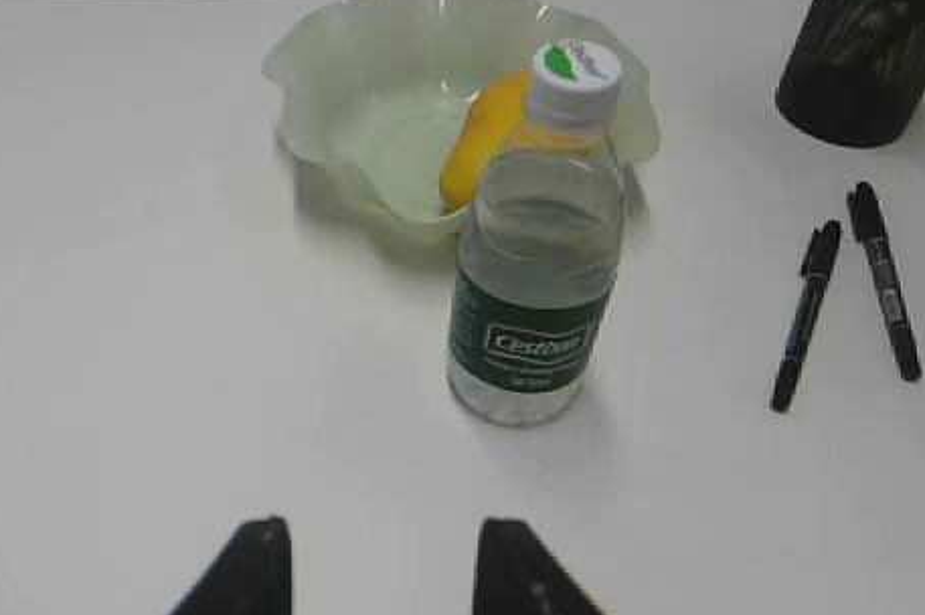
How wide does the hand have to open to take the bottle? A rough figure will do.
58 millimeters.
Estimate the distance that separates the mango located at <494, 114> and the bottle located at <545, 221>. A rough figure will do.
180 millimeters.
